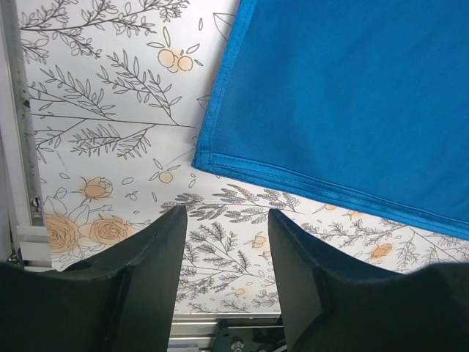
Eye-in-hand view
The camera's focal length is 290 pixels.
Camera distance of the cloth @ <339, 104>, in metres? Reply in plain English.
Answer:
The distance between the lens and the cloth @ <339, 104> is 0.186 m.
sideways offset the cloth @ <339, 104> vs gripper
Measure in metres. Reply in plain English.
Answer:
The TCP must translate sideways to align with the cloth @ <339, 104>, by 0.073 m right.
